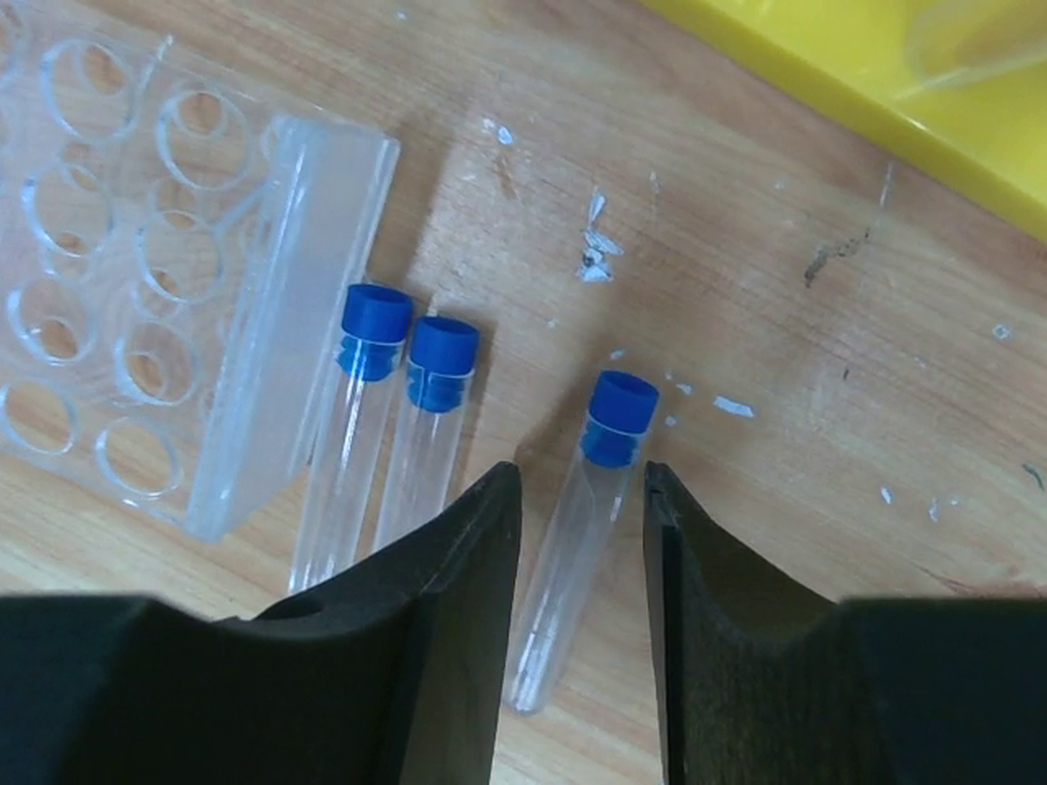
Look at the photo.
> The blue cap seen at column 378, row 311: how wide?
1.2cm.
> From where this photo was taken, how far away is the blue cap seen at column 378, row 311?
13.5cm.
